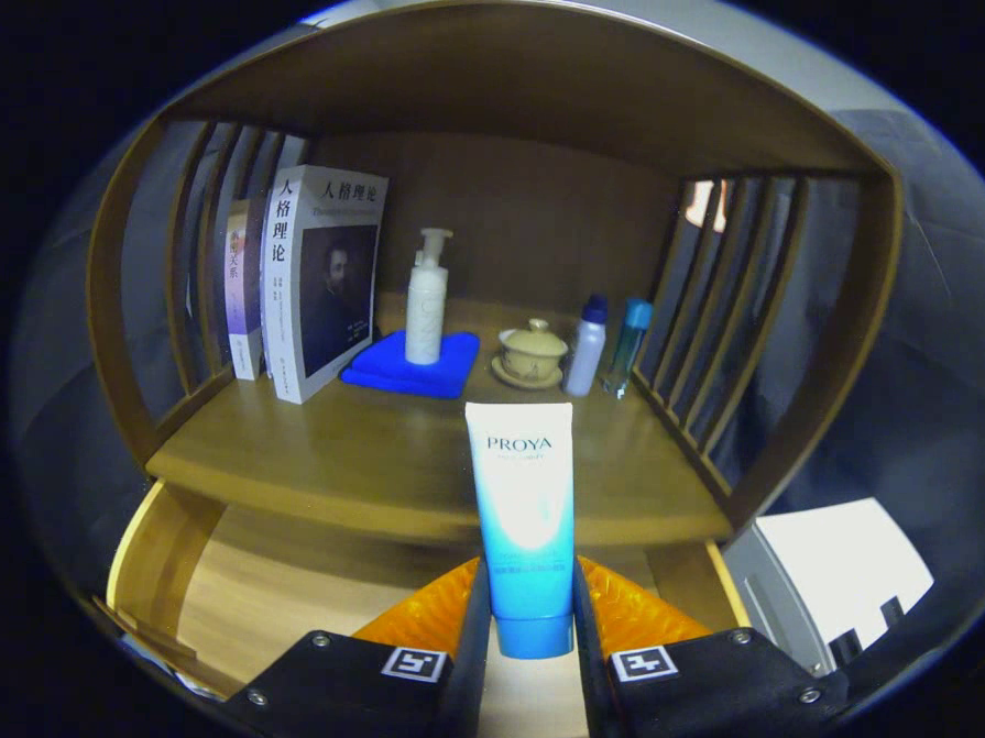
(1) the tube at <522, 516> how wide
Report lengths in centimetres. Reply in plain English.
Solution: About 3.5 cm.
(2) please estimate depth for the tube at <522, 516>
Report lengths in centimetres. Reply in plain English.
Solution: Somewhere near 12.4 cm.
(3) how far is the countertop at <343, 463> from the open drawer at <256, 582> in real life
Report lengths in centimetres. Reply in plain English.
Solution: Straight line: 18.0 cm.
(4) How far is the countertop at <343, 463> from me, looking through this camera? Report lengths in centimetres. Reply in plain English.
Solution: Somewhere near 26.0 cm.
